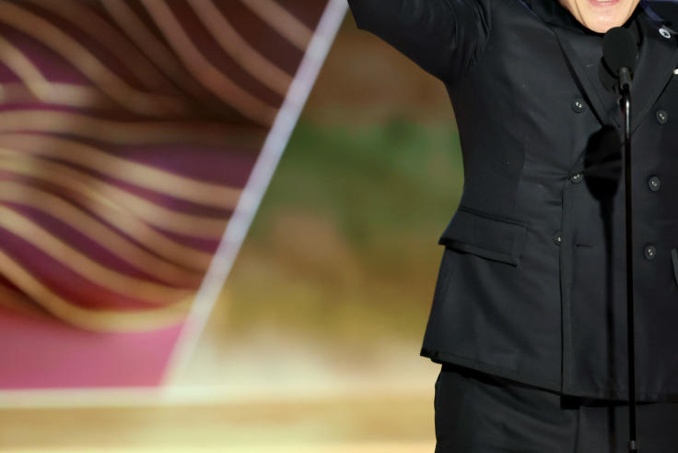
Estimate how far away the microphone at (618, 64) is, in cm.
1589.2
